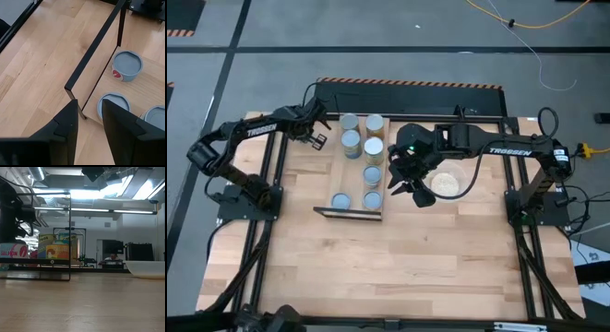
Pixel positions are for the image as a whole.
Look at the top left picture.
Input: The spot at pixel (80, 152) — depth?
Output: 12.7 in
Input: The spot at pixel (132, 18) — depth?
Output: 18.2 in
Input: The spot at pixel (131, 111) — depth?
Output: 12.4 in
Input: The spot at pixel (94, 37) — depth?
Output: 17.3 in
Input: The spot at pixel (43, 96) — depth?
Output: 14.6 in
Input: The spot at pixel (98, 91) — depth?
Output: 13.1 in
